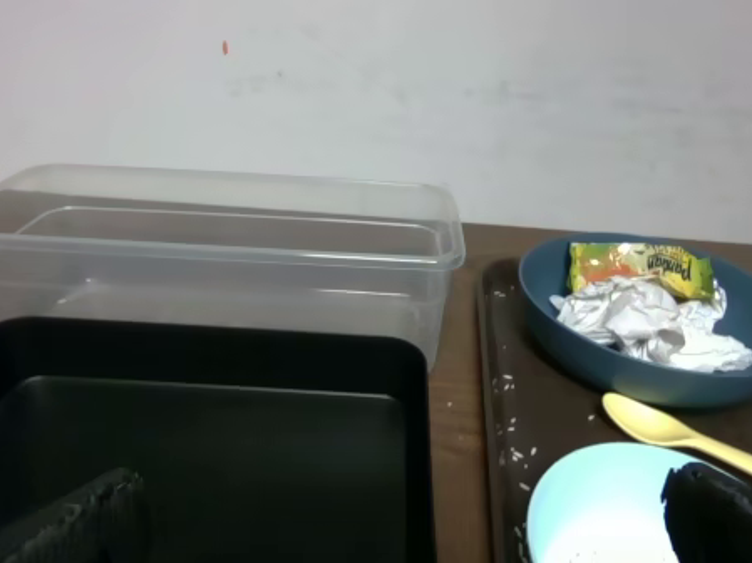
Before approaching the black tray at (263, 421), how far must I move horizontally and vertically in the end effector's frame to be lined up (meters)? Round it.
0.08 m left / 0.14 m down
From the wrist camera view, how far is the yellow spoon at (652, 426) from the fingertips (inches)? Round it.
Roughly 11 in
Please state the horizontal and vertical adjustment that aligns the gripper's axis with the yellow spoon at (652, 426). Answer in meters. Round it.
0.15 m right / 0.14 m down
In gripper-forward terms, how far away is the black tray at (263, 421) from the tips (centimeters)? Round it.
Roughly 19 cm
